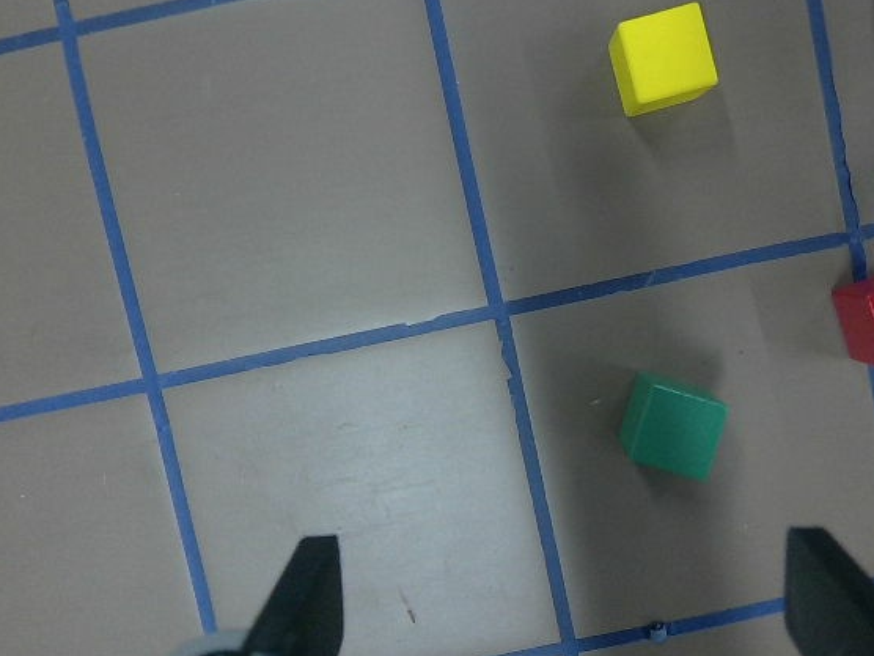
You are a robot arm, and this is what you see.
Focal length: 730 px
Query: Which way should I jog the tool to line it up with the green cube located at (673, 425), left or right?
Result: right
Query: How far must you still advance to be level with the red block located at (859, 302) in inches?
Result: 11.6 in
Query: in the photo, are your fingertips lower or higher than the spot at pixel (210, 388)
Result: lower
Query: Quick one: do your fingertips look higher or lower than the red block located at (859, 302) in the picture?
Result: lower
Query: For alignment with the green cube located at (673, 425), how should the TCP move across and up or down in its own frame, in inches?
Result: 3.6 in right / 2.3 in down
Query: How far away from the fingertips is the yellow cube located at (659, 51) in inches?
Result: 13.5 in
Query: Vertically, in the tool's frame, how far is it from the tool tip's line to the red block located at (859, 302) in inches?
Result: 0.6 in up
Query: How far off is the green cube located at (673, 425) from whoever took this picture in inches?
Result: 17.4 in
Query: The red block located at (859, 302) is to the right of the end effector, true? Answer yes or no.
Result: yes
